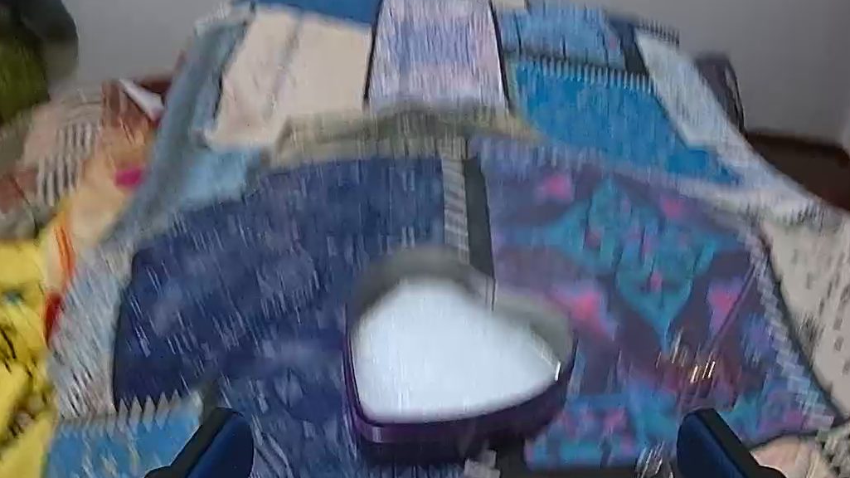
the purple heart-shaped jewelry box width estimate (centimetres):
9.7
